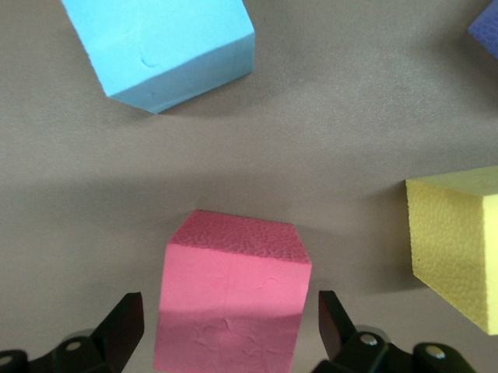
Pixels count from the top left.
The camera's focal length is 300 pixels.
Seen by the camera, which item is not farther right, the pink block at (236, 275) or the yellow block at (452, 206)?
the pink block
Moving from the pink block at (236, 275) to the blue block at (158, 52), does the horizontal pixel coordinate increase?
no
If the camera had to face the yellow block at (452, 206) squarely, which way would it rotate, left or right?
right
